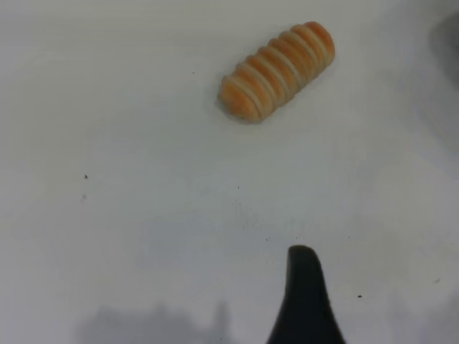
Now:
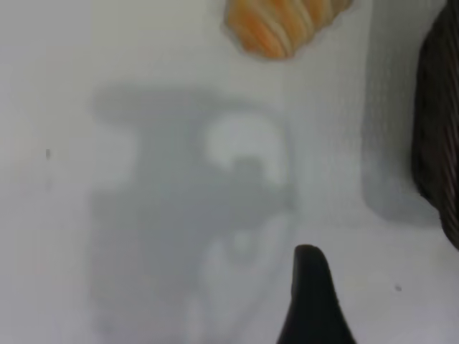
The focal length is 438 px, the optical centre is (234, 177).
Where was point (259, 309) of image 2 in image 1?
[244, 313]
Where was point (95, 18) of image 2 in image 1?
[130, 94]
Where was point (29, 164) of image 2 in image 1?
[69, 186]
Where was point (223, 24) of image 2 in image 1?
[216, 100]
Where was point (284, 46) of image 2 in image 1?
[258, 108]
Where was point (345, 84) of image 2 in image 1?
[303, 142]
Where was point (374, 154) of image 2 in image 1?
[329, 190]
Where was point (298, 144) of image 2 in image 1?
[272, 180]
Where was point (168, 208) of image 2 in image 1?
[172, 223]
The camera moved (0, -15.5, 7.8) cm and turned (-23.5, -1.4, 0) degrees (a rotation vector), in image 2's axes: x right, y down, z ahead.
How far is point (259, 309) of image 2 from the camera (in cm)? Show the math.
Same point in image 1: (244, 313)
Lens distortion: small
Corrected for the turn = (244, 313) rotated by (23.5, 1.4, 0) degrees = (254, 129)
Parallax in y = 129 - 309 = -180 px
Pixels from centre = 129 - 177 = -48 px
Depth = (focal length · move down - pixels from centre · move ahead) / parallax = (438 · (-15.5) - (-48) · 7.8) / (-180) = (-6789 - (-374.4)) / (-180) = -6414.6 / (-180) = 35.6 cm
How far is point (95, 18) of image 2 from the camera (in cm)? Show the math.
Same point in image 1: (130, 94)
Lens distortion: small
Corrected for the turn = (130, 94) rotated by (23.5, 1.4, 0) degrees = (123, -120)
Parallax in y = -120 - 18 = -138 px
Pixels from centre = -120 - 177 = -297 px
Depth = (focal length · move down - pixels from centre · move ahead) / parallax = (438 · (-15.5) - (-297) · 7.8) / (-138) = (-6789 - (-2316.6)) / (-138) = -4472.4 / (-138) = 32.4 cm
